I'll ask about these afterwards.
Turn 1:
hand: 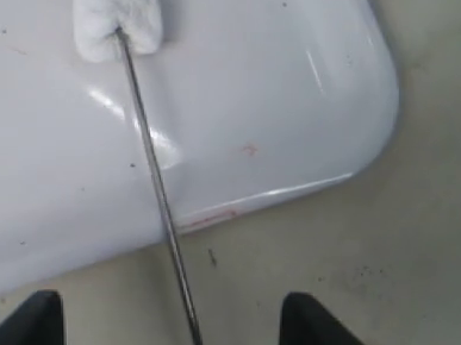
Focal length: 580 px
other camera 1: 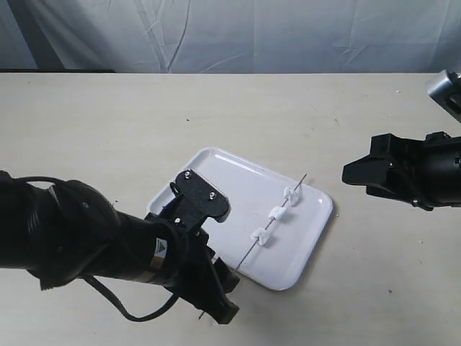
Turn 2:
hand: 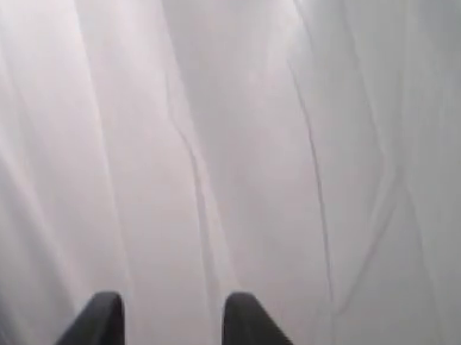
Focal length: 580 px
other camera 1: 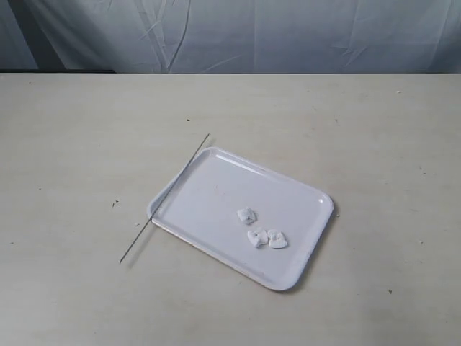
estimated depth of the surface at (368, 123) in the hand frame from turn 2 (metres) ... 0.758
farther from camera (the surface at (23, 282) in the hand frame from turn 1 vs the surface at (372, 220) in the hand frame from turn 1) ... surface at (372, 220) in the hand frame from turn 1
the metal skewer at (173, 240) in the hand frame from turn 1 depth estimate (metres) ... 0.156
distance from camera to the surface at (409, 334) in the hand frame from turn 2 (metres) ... 0.774
